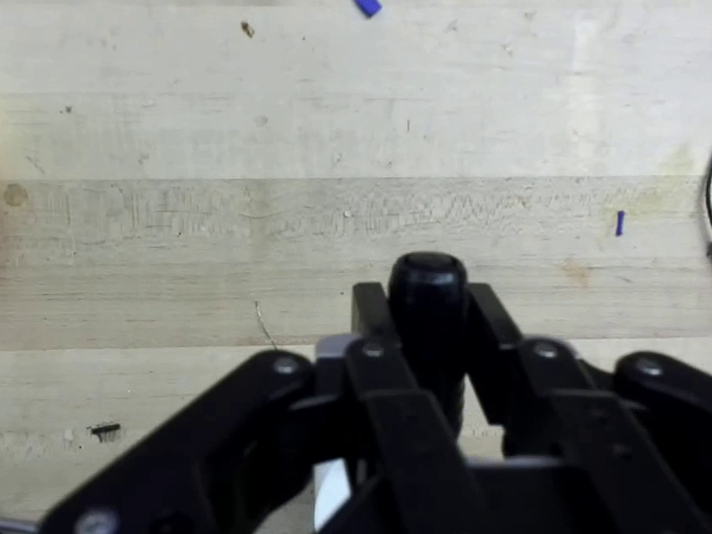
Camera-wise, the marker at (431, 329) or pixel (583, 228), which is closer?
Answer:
The marker at (431, 329) is closer to the camera.
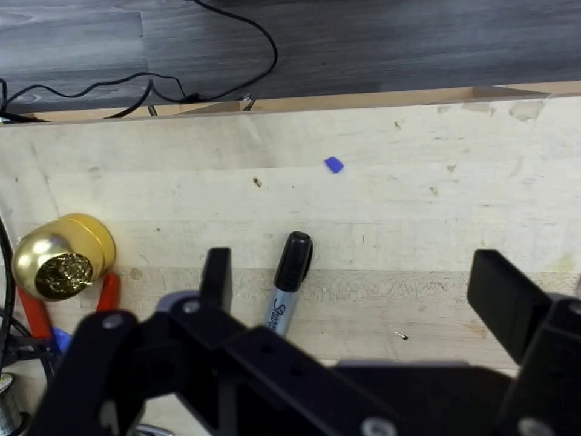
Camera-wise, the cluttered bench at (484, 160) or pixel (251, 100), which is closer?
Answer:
The cluttered bench at (484, 160) is closer to the camera.
